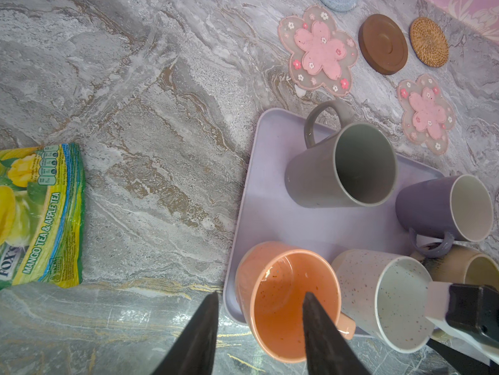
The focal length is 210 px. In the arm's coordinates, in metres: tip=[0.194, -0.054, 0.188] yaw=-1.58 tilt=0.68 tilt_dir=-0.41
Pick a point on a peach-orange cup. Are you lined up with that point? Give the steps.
Peach-orange cup: pixel (280, 271)
Spot straight below the gripper: (214, 250)
Gap right in the image ≈ 0.082 m
Gap up in the image ≈ -0.026 m
Image right, in the arm's axes = (cos(yaw), sin(yaw)) = (cos(-1.58), sin(-1.58)) = (-0.009, -1.000)
Image up, in the arm's axes = (-sin(yaw), cos(yaw)) = (1.000, -0.009)
Move = gap right * image right + gap up * image up = 0.082 * (-0.009, -1.000) + (-0.026) * (1.000, -0.009) = (-0.027, -0.082) m
New position = tip + move = (0.194, -0.054) + (-0.027, -0.082) = (0.167, -0.136) m
Length of the move = sqrt((-0.027)^2 + (-0.082)^2) = 0.086 m
Lined up (within 0.02 m)? 0.086 >= 0.02, so no
